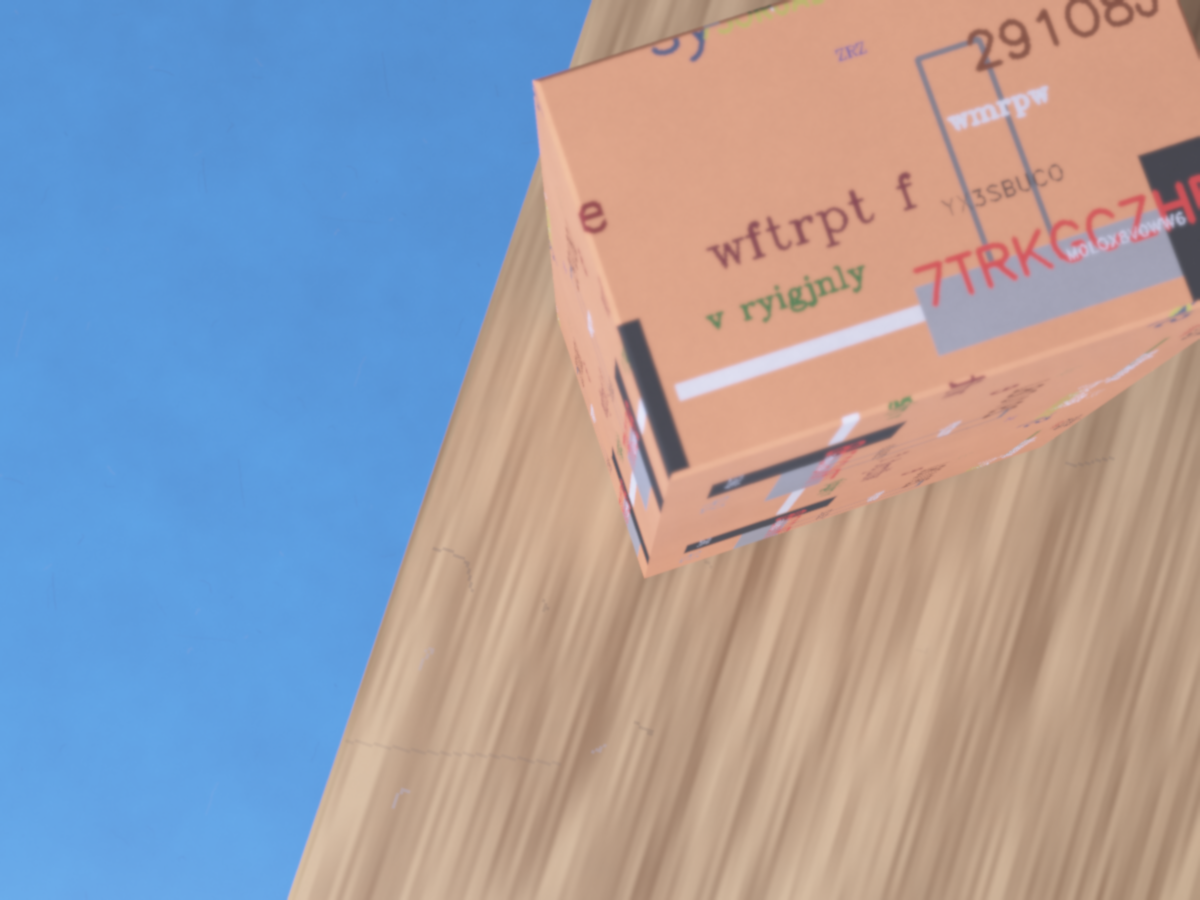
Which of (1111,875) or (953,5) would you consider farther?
(1111,875)

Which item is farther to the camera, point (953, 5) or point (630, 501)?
point (630, 501)

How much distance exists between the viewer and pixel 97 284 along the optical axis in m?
1.266

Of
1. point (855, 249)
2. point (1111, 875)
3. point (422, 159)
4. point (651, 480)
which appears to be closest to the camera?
point (855, 249)

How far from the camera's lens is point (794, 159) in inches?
11.48

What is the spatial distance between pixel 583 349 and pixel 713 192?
10.5 centimetres

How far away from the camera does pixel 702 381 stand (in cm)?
28.7

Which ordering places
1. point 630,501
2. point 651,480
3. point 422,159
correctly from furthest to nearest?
1. point 422,159
2. point 630,501
3. point 651,480

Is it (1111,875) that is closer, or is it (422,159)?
(1111,875)

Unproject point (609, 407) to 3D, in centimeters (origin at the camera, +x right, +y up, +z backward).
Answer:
(0.2, 0.8, -36.9)

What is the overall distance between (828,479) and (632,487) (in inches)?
1.53

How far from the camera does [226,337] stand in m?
1.261

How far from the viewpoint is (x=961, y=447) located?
1.269 ft

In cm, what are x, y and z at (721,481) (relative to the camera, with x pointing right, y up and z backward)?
(1.8, -0.5, -30.8)

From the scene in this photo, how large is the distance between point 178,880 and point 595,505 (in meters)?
0.838

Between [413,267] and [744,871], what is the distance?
2.838ft

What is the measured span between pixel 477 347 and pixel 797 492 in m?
0.115

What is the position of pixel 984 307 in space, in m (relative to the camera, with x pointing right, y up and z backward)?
(0.054, 0.020, -0.288)

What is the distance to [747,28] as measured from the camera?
0.966 feet

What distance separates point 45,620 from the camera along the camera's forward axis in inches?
48.68

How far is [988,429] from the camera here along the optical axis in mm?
368

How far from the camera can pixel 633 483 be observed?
1.221 ft

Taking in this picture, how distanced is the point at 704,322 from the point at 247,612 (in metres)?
0.983
